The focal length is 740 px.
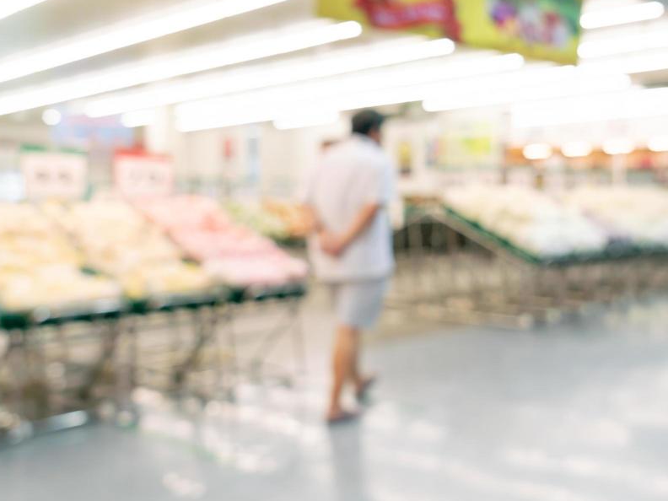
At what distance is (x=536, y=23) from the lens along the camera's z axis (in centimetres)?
572

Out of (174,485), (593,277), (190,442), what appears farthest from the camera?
(593,277)

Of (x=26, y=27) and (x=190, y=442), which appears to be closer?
(x=190, y=442)

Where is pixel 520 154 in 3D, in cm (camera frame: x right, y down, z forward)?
(441, -226, 1704)

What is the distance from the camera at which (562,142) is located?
16.8 metres

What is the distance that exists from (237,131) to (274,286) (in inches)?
593

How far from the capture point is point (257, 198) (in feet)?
31.6

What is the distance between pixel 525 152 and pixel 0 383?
14.1m

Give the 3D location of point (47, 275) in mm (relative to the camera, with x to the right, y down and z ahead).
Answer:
(-1543, 129, 4291)

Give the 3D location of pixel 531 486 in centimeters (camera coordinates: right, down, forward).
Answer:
(84, 99, 309)

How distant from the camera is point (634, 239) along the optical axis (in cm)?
821

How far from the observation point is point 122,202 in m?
5.33

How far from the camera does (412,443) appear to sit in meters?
3.72

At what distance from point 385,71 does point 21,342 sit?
30.4 feet

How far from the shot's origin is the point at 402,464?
11.2ft

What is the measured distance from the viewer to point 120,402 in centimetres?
438

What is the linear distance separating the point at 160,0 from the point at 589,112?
10.00 metres

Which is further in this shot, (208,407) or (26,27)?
(26,27)

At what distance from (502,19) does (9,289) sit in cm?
374

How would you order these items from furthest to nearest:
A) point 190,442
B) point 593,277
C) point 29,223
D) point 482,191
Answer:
point 593,277 > point 482,191 > point 29,223 > point 190,442

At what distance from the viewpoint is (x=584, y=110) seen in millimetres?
15517

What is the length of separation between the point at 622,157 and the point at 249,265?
522 inches
